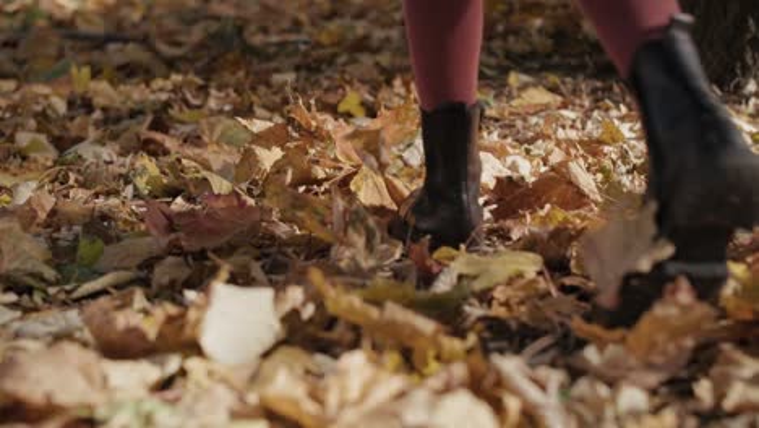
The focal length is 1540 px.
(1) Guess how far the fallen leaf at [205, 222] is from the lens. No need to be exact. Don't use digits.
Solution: one hundred eighty-one centimetres
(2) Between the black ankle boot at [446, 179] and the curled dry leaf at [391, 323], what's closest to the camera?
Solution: the curled dry leaf
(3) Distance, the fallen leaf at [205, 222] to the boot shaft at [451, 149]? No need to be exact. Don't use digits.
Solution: thirty centimetres
